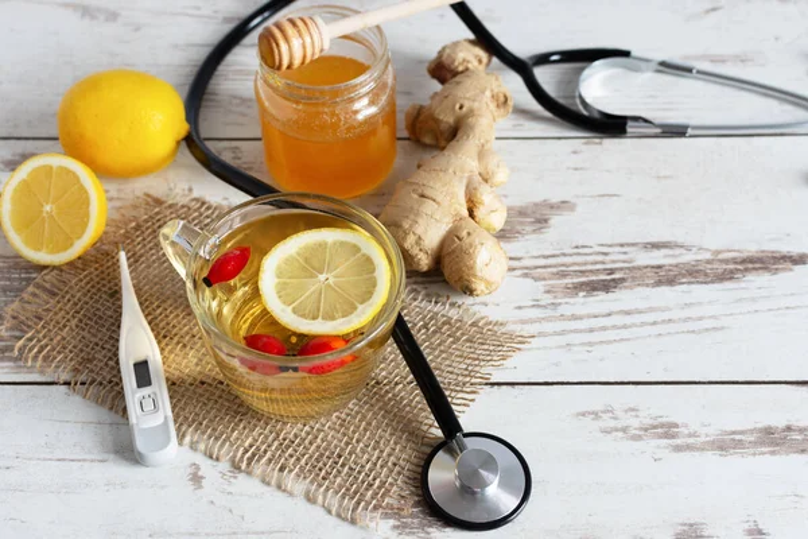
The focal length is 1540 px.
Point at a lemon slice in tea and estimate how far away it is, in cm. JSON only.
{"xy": [325, 280], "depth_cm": 73.5}
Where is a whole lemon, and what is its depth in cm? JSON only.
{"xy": [121, 123], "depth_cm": 83.5}
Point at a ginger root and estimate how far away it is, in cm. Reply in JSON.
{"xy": [455, 175], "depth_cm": 81.8}
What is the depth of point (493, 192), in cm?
82.7
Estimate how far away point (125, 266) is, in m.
0.797
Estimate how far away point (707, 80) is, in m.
0.927
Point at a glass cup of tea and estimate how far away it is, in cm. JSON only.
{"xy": [249, 311], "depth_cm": 75.7}
